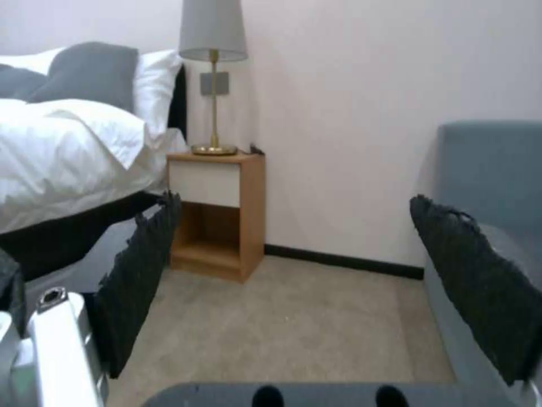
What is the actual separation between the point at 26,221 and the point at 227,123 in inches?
39.04

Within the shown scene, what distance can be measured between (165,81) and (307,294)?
1125mm

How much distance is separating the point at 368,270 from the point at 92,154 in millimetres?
1287

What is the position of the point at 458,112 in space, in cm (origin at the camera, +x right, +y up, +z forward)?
(83.0, 30.7, 121.1)

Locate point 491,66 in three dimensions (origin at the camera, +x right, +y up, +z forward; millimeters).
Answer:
(927, 436, 1151)

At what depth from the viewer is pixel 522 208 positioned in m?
1.03

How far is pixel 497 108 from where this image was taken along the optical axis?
45.82 inches

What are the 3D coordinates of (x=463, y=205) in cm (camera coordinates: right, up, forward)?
(77.8, -0.2, 110.6)

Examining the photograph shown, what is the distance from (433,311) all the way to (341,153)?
66.6 centimetres

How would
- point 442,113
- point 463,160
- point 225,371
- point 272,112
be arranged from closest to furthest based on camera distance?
point 225,371, point 463,160, point 442,113, point 272,112

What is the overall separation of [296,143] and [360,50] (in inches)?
17.83

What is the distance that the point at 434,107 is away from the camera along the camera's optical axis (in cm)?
123.8

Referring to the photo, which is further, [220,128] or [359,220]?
[220,128]

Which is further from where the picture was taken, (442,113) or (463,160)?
(442,113)

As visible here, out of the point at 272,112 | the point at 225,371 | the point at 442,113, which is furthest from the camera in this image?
the point at 272,112

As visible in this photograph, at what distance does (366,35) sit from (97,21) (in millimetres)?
1623

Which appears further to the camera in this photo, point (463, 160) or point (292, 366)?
point (463, 160)

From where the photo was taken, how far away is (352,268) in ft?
4.74

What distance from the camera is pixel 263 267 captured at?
1.43 m

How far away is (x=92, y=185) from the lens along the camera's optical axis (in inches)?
37.97

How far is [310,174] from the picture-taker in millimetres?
1459

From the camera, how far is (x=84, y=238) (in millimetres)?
975

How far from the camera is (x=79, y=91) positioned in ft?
3.90
